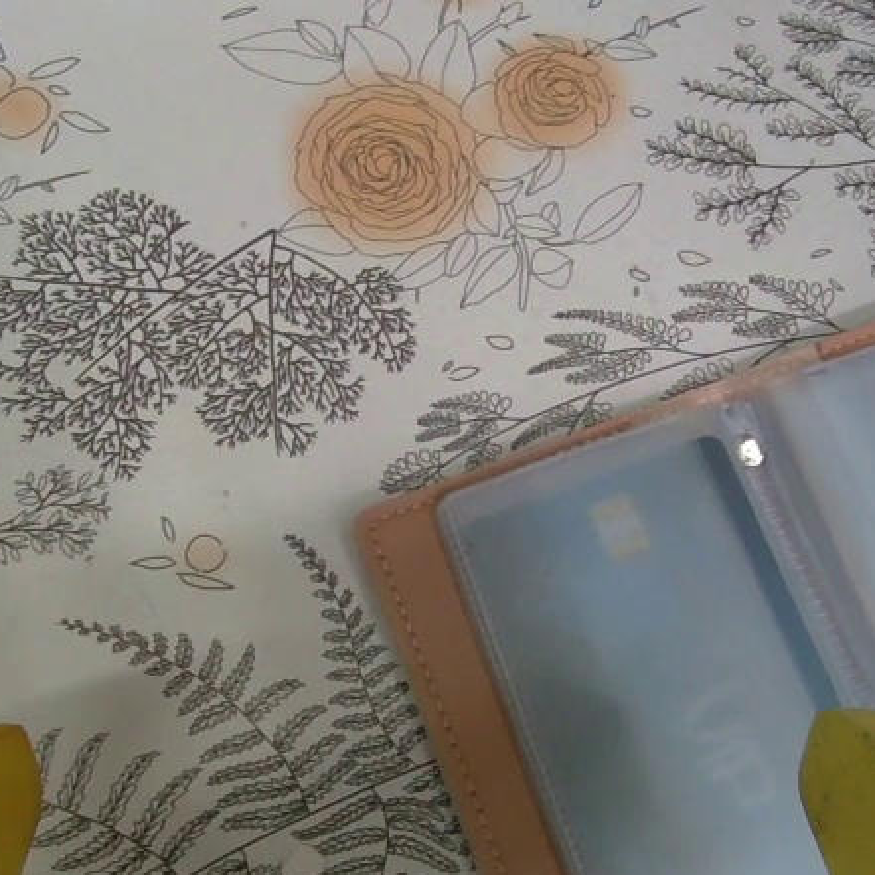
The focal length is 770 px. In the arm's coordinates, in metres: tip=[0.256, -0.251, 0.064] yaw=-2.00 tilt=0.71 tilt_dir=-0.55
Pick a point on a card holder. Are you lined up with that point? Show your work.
Card holder: at (635, 652)
Spot straight below the gripper: (389, 729)
Gap right in the picture ≈ 0.043 m
Gap up in the picture ≈ 0.013 m
Picture right, in the arm's axes = (cos(yaw), sin(yaw)) = (cos(-2.00), sin(-2.00)) = (-0.416, -0.909)
Picture up, in the arm's axes = (-sin(yaw), cos(yaw)) = (0.909, -0.416)
Move = gap right × picture right + gap up × picture up = 0.043 × (-0.416, -0.909) + 0.013 × (0.909, -0.416) = (-0.006, -0.044) m
Goal = tip + move = (0.256, -0.251) + (-0.006, -0.044) = (0.250, -0.295) m
Length of the move = √((-0.006)² + (-0.044)²) = 0.044 m
Lined up (within 0.02 m)? 0.044 ≥ 0.02, so no
